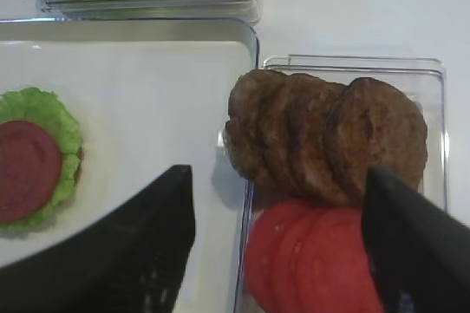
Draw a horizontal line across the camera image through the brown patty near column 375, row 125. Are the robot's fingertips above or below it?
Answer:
Below
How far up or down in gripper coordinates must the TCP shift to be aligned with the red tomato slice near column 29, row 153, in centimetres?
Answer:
Down by 8.9 centimetres
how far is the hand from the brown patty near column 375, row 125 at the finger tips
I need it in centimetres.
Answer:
19.0 centimetres
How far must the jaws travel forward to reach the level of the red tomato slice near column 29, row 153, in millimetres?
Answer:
201 millimetres
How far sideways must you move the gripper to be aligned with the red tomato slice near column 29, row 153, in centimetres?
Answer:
Left by 19.8 centimetres
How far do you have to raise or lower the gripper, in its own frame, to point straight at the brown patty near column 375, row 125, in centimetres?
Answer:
Down by 5.2 centimetres
